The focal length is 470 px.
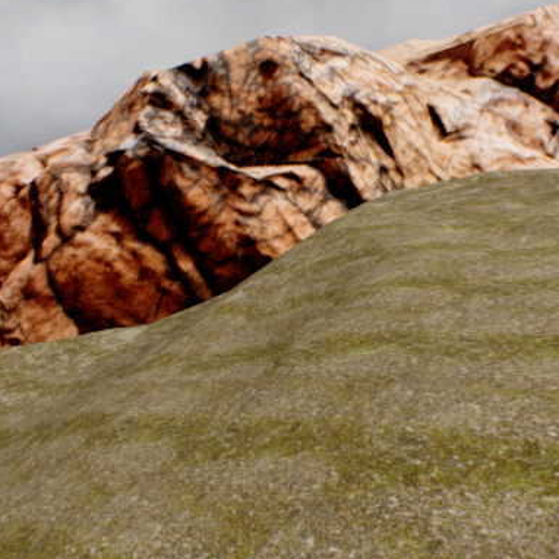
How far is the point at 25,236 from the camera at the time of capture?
2486cm

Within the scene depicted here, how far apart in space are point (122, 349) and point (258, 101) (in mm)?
15288

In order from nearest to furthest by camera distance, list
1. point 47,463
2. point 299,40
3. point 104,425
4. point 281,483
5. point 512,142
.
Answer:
point 281,483 → point 47,463 → point 104,425 → point 299,40 → point 512,142

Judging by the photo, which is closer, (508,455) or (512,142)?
(508,455)

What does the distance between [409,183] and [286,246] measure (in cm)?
955

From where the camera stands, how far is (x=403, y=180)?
2842 cm

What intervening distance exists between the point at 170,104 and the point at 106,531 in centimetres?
2472

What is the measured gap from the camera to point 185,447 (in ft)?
24.4

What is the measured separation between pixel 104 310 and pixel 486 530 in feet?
71.8

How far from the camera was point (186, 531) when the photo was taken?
513 cm

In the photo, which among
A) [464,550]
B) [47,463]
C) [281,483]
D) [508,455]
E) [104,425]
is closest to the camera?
[464,550]

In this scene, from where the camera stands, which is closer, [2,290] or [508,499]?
[508,499]

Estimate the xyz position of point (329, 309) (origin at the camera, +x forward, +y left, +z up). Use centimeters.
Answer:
(1196, -121, -80)

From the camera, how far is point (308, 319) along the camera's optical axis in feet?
38.9

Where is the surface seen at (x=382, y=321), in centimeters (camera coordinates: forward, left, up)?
(998, -209, -91)

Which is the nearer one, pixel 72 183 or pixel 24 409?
pixel 24 409

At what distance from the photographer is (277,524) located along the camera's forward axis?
4.80m

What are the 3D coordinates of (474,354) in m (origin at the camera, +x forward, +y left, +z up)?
(7.64, -3.02, -1.22)

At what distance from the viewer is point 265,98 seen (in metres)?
26.5

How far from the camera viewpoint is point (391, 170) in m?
28.0

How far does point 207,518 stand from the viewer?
526 cm

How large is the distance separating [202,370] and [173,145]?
16013mm

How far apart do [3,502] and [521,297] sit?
34.6ft
